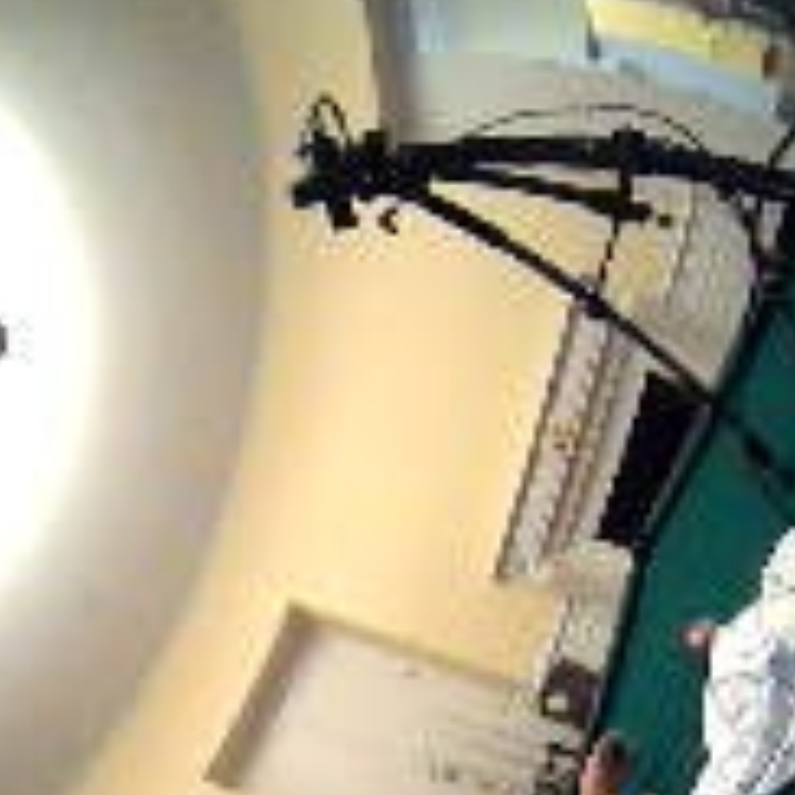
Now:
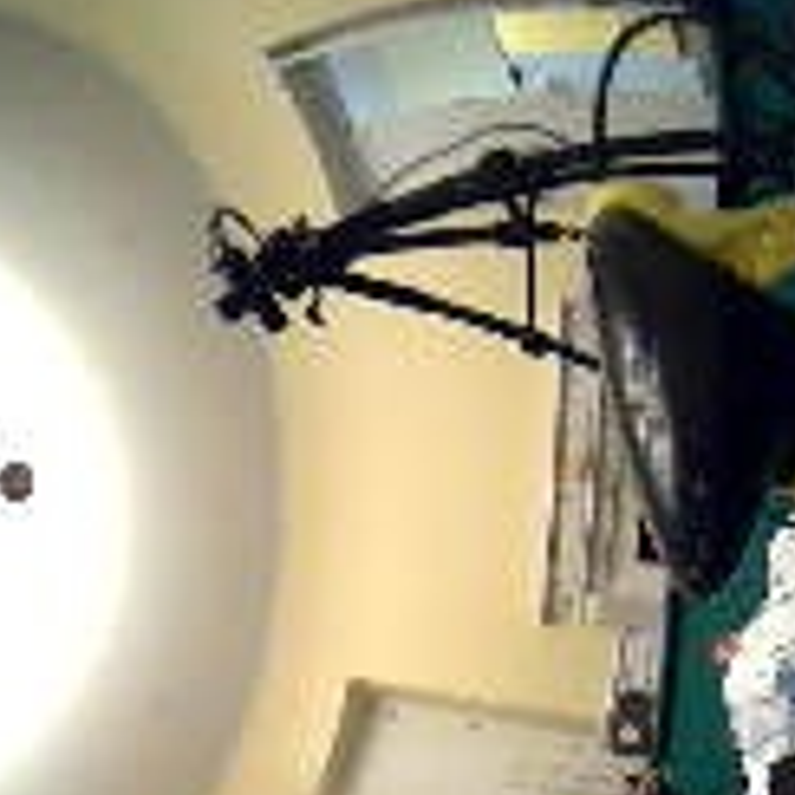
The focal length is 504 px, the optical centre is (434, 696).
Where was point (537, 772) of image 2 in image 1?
[461, 723]
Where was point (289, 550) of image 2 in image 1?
[249, 462]
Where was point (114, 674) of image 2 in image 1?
[49, 562]
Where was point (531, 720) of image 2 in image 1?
[463, 671]
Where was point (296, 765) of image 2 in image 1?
[221, 683]
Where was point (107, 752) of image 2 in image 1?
[31, 644]
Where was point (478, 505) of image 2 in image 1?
[451, 451]
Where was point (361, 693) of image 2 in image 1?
[299, 620]
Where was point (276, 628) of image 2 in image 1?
[222, 540]
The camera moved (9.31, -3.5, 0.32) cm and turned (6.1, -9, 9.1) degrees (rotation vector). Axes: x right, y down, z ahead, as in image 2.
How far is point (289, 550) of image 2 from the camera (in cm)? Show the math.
In image 1: (249, 462)
Lens distortion: too large to triangulate
Estimated depth ≈ 409.3 cm
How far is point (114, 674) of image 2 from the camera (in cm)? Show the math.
In image 1: (49, 562)
Lens distortion: too large to triangulate
Estimated depth ≈ 307.4 cm
